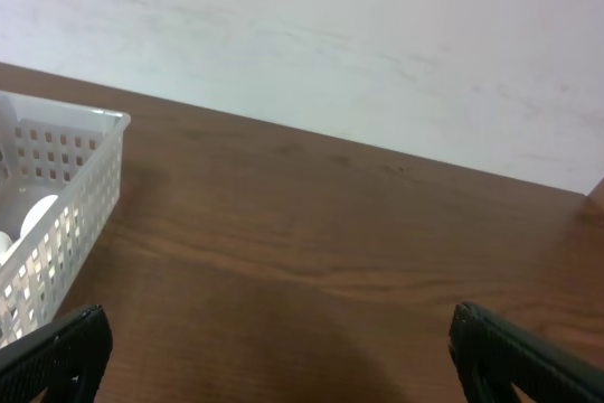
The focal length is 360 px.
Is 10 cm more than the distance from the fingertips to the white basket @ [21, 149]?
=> No
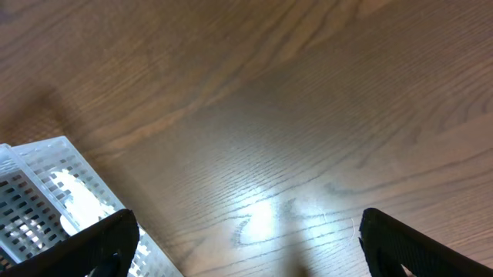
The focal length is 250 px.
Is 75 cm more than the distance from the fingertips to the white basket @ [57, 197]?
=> Yes
